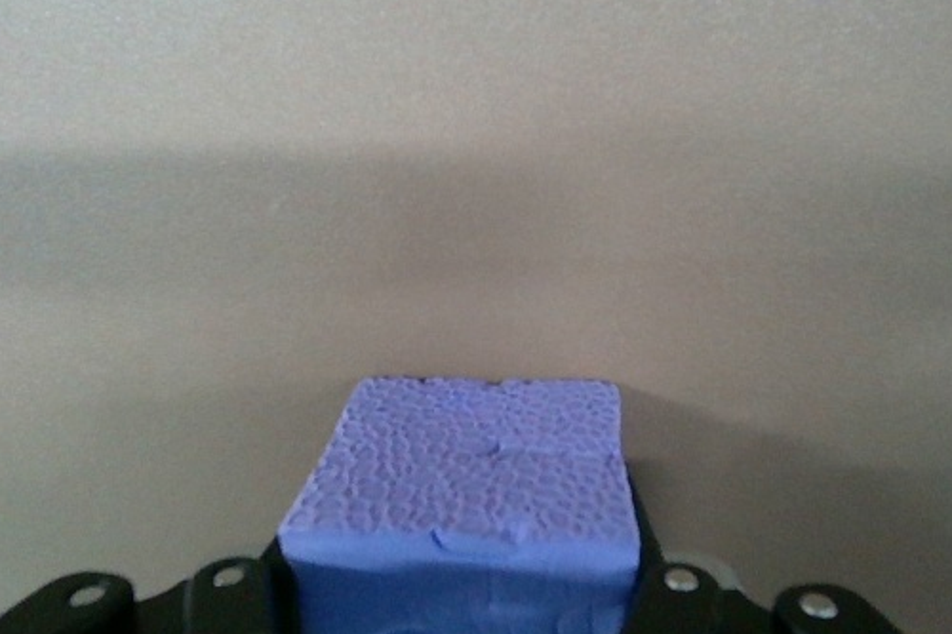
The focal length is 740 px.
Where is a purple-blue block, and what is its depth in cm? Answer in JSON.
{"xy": [461, 543], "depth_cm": 10.9}
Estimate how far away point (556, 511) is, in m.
0.115
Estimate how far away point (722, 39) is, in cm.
14.3
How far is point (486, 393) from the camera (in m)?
0.155
